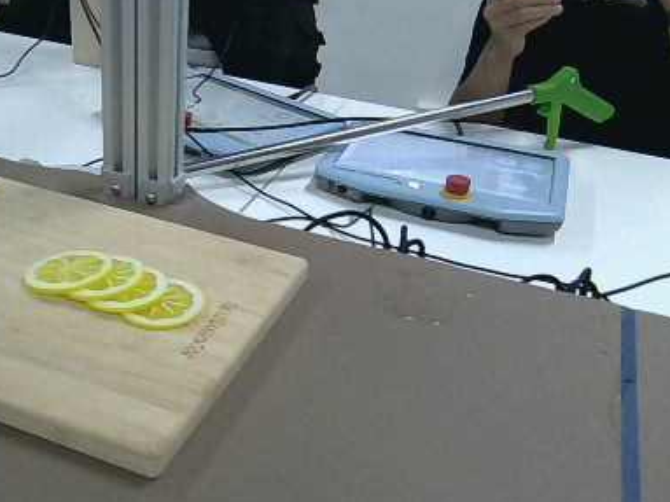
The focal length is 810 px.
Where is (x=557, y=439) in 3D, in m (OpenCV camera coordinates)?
(0.131, 0.112, 0.485)

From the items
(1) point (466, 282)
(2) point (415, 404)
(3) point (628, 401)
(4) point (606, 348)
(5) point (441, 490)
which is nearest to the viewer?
(5) point (441, 490)

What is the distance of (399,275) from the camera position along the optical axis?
25.04 inches

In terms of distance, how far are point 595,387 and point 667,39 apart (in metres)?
0.913

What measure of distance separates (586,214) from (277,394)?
0.668 metres

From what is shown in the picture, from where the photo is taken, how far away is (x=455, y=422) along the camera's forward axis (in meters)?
0.486

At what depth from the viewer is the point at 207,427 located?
45.0 centimetres

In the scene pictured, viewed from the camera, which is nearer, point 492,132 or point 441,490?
point 441,490

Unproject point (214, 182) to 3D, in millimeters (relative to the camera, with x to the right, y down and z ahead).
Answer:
(-148, -84, 993)

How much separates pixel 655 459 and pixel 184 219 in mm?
382

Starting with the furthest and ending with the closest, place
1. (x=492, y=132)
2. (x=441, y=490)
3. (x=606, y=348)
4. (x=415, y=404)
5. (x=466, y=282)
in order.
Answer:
1. (x=492, y=132)
2. (x=466, y=282)
3. (x=606, y=348)
4. (x=415, y=404)
5. (x=441, y=490)

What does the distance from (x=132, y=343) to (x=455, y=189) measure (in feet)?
1.827

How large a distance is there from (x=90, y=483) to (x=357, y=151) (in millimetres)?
727

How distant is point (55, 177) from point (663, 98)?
0.984m

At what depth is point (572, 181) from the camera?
44.84 inches

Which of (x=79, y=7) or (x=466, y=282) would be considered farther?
(x=79, y=7)

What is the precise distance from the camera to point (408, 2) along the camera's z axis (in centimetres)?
245.9

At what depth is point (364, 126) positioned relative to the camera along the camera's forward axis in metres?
1.063

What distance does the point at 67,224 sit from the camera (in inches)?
23.73

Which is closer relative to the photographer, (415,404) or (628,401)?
(415,404)

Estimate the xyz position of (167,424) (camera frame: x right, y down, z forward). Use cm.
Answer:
(-9.0, 9.3, 42.3)

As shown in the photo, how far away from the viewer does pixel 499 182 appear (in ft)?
3.355

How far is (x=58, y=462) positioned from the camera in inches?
16.12
